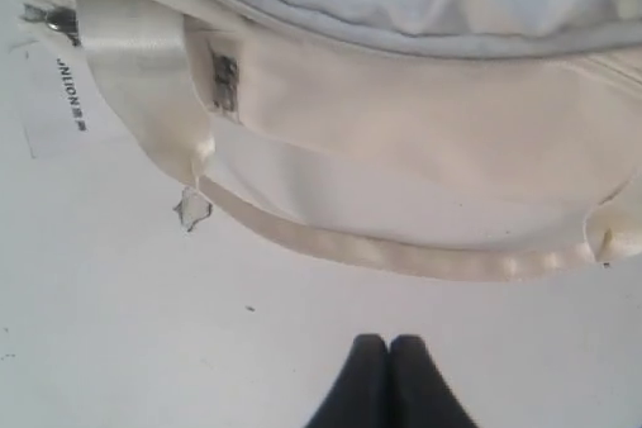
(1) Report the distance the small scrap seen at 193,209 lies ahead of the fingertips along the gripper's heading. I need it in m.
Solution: 0.249 m.
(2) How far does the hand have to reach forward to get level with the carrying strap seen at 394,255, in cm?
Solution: 23.2 cm.
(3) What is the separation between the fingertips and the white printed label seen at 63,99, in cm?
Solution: 33.8 cm.
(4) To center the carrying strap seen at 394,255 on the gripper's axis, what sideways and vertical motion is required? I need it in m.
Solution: Right: 0.007 m, down: 0.078 m.
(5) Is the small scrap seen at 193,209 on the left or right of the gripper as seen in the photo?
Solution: Left.
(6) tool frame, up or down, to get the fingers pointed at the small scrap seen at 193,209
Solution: Down.
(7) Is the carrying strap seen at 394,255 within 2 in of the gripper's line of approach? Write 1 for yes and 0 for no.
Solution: 0
